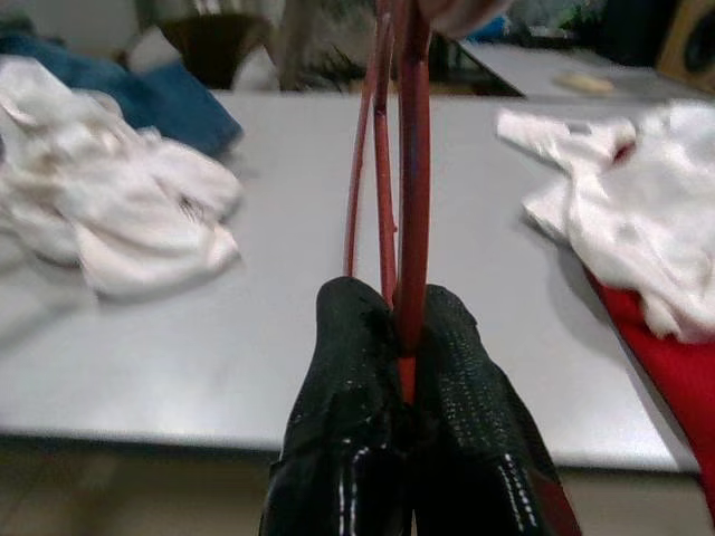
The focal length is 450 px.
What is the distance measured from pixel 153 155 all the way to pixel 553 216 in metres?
0.343

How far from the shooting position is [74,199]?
0.311m

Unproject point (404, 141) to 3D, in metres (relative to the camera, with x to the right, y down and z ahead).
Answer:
(0.007, -0.018, 0.067)

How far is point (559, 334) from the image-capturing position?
28.4cm

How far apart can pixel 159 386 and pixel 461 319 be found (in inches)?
8.46

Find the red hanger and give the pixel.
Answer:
(408, 169)

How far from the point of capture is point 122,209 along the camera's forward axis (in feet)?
1.018

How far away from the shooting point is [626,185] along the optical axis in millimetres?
357

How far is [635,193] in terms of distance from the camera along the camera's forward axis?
34.8 centimetres

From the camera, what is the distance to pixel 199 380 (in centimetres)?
24.7

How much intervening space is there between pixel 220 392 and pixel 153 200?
159mm

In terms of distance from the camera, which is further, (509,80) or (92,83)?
(509,80)

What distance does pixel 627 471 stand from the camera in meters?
0.214

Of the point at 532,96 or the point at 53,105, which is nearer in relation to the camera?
the point at 53,105

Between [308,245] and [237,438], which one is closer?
[237,438]

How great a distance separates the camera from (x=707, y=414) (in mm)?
220

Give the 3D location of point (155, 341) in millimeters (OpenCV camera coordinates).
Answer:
(-119, 47, 271)

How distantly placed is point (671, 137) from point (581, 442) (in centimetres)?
27.8
